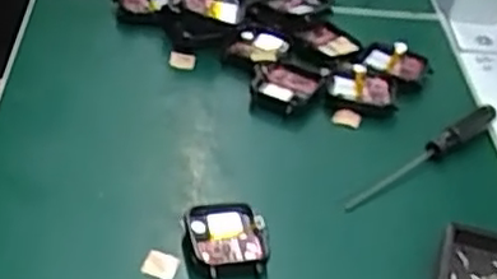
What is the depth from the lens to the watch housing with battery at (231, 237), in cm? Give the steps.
Opposite edges: (183, 242), (268, 243)
True span across the view: about 4.2 cm
Apparent span = sqrt((268 - 183)^2 + (243 - 242)^2) = 85 px
Focal length: about 820 px
Distance = focal length * true span / apparent span = 820 * 4.2 / 85 = 40.5 cm
